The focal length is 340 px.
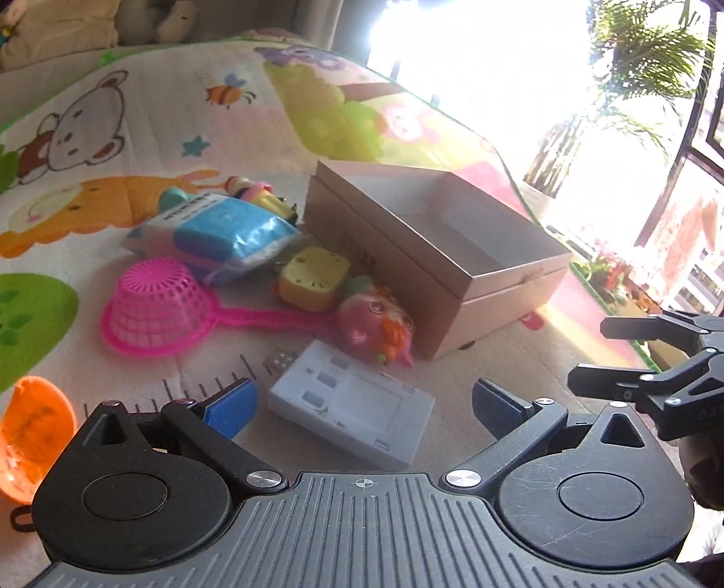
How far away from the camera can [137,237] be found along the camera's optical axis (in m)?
0.206

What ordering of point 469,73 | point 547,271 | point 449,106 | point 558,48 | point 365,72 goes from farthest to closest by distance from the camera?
1. point 449,106
2. point 469,73
3. point 558,48
4. point 365,72
5. point 547,271

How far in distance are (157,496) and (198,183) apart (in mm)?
394

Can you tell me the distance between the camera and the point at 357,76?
51.6 centimetres

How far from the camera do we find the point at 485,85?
1910 mm

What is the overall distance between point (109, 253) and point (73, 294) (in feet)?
0.181

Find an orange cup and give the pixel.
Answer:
(32, 439)

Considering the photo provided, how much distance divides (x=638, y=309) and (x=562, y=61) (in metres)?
1.488

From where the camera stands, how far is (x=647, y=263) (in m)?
1.361

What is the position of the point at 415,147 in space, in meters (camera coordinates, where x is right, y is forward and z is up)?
(0.087, 0.515, 0.248)

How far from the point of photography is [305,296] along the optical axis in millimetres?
214

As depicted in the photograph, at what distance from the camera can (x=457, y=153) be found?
0.529m

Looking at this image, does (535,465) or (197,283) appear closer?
(535,465)

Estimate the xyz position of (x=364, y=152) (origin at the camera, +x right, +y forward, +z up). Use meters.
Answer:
(0.003, 0.489, 0.225)

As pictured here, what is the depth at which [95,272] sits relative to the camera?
198mm

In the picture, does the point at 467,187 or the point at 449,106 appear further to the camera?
the point at 449,106

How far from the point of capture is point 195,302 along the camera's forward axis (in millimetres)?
181

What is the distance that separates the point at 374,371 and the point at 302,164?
0.374 meters
